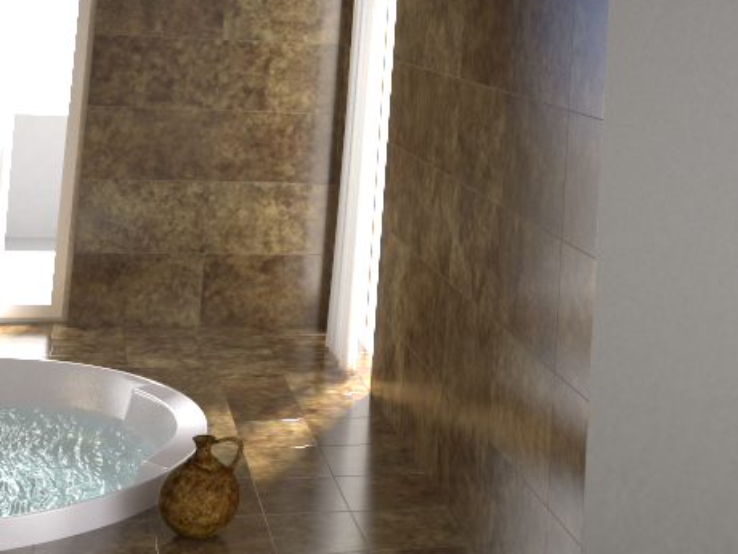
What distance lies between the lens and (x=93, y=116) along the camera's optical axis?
716 cm

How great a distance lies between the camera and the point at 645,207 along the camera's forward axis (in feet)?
12.3

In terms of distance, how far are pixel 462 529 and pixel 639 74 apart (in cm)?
188

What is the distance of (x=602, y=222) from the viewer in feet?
12.2

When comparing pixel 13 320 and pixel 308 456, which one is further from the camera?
pixel 13 320

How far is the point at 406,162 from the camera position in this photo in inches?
231

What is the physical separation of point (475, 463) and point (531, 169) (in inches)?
41.7

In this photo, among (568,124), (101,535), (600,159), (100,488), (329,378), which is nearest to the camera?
(600,159)

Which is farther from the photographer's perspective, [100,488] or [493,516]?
[100,488]

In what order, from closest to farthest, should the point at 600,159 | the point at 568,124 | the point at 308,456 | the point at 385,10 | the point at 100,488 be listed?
1. the point at 600,159
2. the point at 568,124
3. the point at 100,488
4. the point at 308,456
5. the point at 385,10

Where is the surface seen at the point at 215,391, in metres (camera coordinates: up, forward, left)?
(-0.41, 5.96, 0.59)

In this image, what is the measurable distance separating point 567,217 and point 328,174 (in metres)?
3.61

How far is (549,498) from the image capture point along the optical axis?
4121 mm

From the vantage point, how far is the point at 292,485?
5.33 metres

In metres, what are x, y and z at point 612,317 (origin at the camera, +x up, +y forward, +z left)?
(-0.10, 3.78, -0.63)

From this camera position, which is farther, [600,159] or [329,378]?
[329,378]

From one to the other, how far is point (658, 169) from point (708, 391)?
0.60m

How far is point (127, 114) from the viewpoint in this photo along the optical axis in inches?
283

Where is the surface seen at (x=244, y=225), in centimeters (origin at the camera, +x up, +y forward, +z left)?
(27, 743, 63)

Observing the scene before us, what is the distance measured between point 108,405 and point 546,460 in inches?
86.9

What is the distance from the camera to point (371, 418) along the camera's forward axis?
6.12m

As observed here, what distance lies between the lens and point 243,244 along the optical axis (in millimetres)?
7448

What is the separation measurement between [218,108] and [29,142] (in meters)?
2.80
